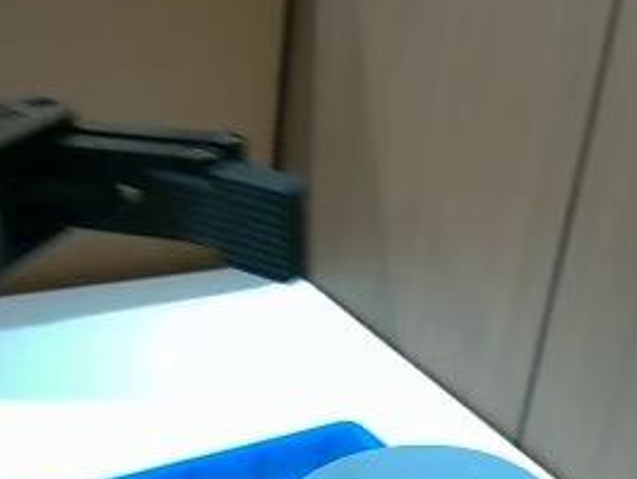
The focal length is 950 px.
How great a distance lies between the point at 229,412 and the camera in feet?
2.391

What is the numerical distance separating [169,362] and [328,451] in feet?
0.774

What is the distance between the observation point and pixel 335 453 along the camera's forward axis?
59.7 cm

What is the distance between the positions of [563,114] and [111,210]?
509mm

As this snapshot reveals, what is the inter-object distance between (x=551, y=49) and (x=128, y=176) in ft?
1.700

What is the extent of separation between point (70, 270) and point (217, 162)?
75.4cm

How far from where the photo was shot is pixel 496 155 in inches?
28.07

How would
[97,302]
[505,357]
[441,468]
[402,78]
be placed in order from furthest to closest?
[97,302], [402,78], [505,357], [441,468]

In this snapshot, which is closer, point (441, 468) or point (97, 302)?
point (441, 468)

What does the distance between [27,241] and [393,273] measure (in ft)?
2.167

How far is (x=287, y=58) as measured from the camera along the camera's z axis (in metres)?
0.952

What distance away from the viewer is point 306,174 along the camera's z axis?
94.6 cm

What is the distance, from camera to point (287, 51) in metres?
0.950

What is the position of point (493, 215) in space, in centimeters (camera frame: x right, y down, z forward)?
(13.5, -1.8, 72.2)

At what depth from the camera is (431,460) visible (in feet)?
0.481

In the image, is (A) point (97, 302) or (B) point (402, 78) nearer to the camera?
(B) point (402, 78)

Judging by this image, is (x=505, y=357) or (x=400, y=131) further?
(x=400, y=131)

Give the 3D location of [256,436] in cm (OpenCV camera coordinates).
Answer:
(-4.6, 14.8, 70.4)

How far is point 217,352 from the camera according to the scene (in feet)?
2.676

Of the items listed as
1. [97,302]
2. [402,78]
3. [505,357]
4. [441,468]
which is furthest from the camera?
[97,302]

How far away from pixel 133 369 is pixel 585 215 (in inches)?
14.91

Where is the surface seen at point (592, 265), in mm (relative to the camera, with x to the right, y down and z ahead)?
(189, 18, 642)

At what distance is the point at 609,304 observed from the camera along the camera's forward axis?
632 mm
